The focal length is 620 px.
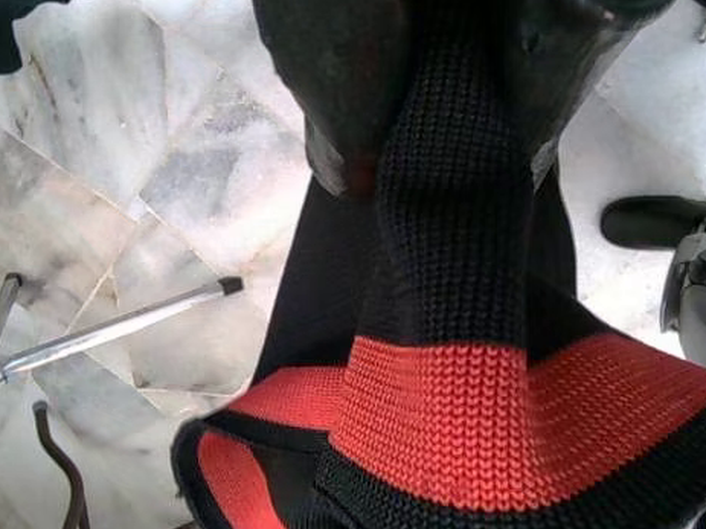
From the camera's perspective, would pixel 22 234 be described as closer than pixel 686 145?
No

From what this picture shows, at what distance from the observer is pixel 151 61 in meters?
0.862

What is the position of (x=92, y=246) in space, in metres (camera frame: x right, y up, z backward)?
(-0.409, 0.030, -0.991)

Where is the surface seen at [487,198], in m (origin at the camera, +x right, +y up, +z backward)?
(0.013, 0.006, -0.060)

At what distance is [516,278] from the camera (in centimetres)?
6.2

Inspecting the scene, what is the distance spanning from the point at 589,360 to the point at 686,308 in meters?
0.356

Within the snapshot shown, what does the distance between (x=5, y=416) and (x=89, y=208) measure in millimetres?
533

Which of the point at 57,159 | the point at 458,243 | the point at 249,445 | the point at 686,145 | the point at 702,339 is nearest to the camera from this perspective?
the point at 458,243

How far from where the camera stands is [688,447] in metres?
0.064

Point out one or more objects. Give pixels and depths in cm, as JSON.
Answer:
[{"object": "collar", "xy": [496, 436], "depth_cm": 6.0}]

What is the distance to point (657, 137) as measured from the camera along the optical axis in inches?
27.06

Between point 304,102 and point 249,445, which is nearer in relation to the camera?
point 304,102

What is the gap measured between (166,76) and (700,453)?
897 millimetres

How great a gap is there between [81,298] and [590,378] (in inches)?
42.38

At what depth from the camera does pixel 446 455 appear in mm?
61

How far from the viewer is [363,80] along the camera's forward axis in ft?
0.199

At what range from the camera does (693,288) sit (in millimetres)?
384

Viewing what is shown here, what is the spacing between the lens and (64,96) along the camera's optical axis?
90.6 cm
